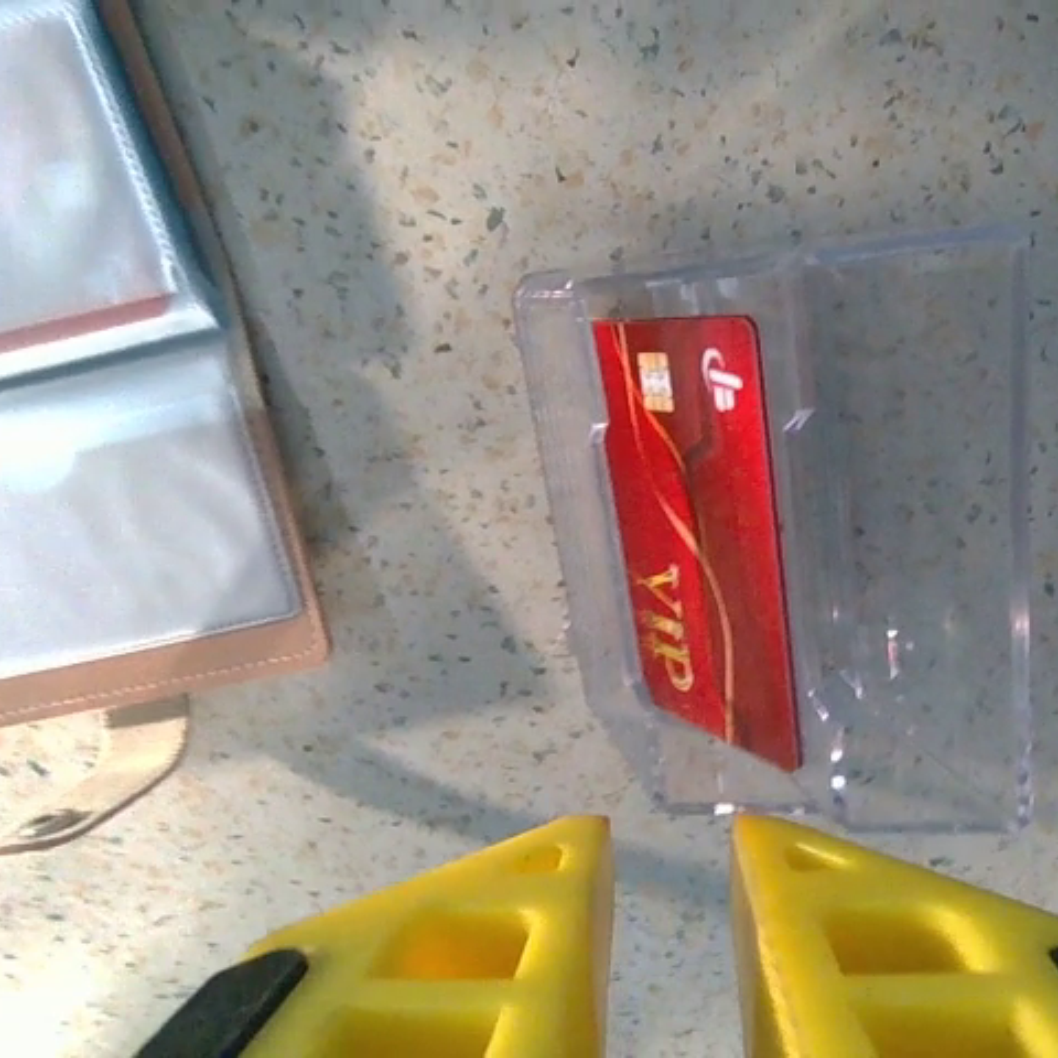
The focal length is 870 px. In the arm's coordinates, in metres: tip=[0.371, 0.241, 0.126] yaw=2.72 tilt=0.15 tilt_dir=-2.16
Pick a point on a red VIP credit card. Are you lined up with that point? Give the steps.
Red VIP credit card: pixel (686, 435)
Spot straight below the gripper: (657, 580)
Gap right in the image ~ 0.005 m
Gap up in the image ~ 0.031 m
Image right, in the arm's axes = (cos(yaw), sin(yaw)) = (cos(2.72), sin(2.72)) = (-0.912, 0.409)
Image up, in the arm's axes = (-sin(yaw), cos(yaw)) = (-0.409, -0.912)
Move = gap right * image right + gap up * image up = 0.005 * (-0.912, 0.409) + 0.031 * (-0.409, -0.912) = (-0.017, -0.026) m
Goal = tip + move = (0.371, 0.241) + (-0.017, -0.026) = (0.354, 0.215) m
Length of the move = sqrt((-0.017)**2 + (-0.026)**2) = 0.031 m
Lined up (within 0.02 m)? 0.031 >= 0.02, so no
